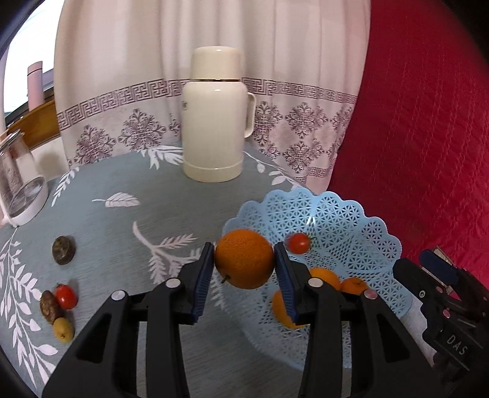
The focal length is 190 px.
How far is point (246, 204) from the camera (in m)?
0.212
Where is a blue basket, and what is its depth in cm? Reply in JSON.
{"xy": [351, 220], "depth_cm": 22.6}
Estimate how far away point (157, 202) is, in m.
0.283
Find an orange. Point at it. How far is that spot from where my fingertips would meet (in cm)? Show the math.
Where the fingertips would meet: at (242, 249), depth ≈ 13.1 cm
Orange: at (243, 259), depth ≈ 10.3 cm
Ahead = object depth - fingertip depth = 10.3 - 13.1 = -2.8 cm
Right of the fingertips ≈ 0.1 cm
Down from the fingertips ≈ -0.2 cm
Total distance = √(ahead² + right² + down²) = √((-2.8)² + 0.1² + (-0.2)²) = 2.8 cm
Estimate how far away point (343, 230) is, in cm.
23.1
